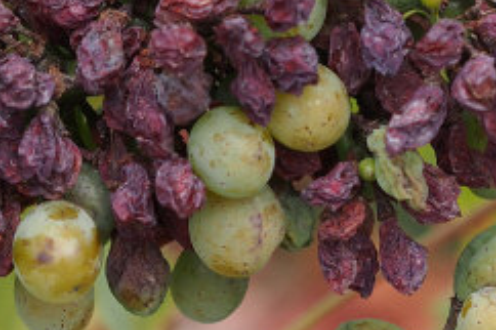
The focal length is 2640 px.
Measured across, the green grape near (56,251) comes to 12 mm.
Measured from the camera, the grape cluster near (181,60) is 371 mm away.
